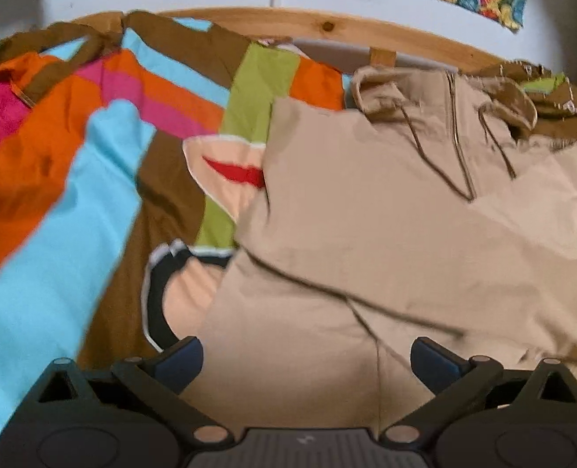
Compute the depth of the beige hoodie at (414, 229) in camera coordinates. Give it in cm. 28.1 centimetres.
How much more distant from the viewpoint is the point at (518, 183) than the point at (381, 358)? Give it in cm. 16.9 centimetres.
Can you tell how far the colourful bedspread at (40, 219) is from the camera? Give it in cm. 17.1 centimetres.
